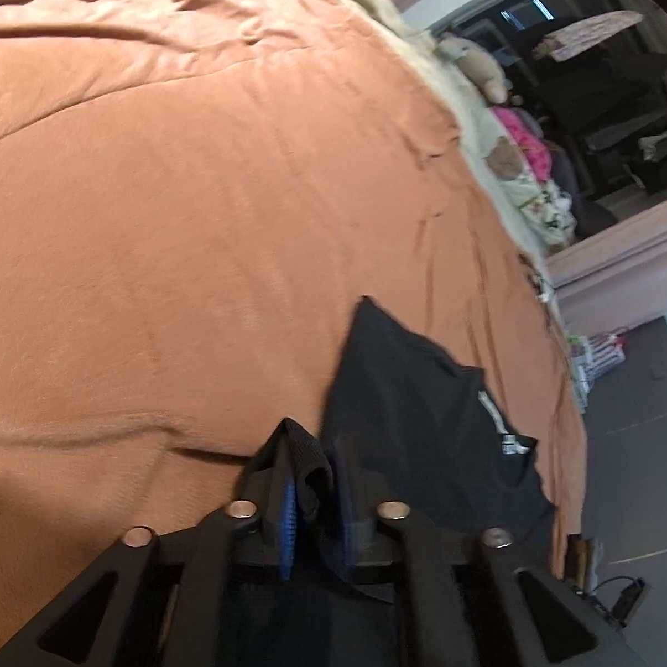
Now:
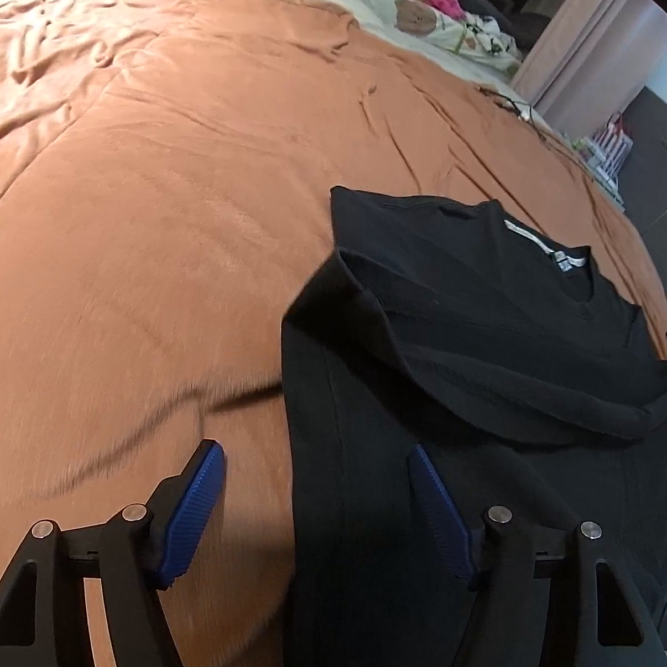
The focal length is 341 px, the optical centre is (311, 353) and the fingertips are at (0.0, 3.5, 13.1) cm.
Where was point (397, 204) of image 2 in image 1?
[406, 338]
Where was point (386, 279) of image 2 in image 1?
[367, 409]
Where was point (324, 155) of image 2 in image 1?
[370, 256]
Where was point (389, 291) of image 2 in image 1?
[364, 422]
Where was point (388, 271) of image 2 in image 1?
[371, 400]
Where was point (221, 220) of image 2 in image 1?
[262, 271]
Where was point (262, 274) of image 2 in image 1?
[272, 347]
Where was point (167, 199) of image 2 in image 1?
[227, 218]
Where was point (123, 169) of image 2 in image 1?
[205, 159]
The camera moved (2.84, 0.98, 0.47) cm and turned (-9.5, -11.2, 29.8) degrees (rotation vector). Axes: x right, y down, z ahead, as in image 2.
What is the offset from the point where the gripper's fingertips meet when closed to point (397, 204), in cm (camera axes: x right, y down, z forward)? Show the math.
Match in image 1: (406, 338)
Lens distortion: too large to triangulate
Depth ~ 21.1 cm
Right of the camera ~ 5.9 cm
Down from the camera ~ -10.2 cm
From the fingertips = (right, down, depth) - fingertips = (5.9, -10.2, 21.1) - (0.0, 3.5, 13.1) = (5.9, -13.7, 8.0) cm
If I closed now, would that point be between the fingertips? no
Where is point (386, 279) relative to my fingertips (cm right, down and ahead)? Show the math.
Match in image 1: (367, 409)
Lens distortion: small
Without the rotation = (367, 409) rotated by (9.5, 11.2, -29.8) degrees = (442, 301)
Shift in x = 442 - 386 = 56 px
Pixels from centre = 442 - 311 = 131 px
Depth = (focal length * move right - pixels from centre * move ahead) / shift = (341 * 2.84 - 131 * 0.47) / 56 = (968.44 - 61.57) / 56 = 906.87 / 56 = 16.2 cm
Right of the camera ~ 3.7 cm
Down from the camera ~ -3.7 cm
From the fingertips = (right, down, depth) - fingertips = (3.7, -3.7, 16.2) - (0.0, 3.5, 13.1) = (3.7, -7.2, 3.1) cm
If I closed now, would that point be between the fingertips? no
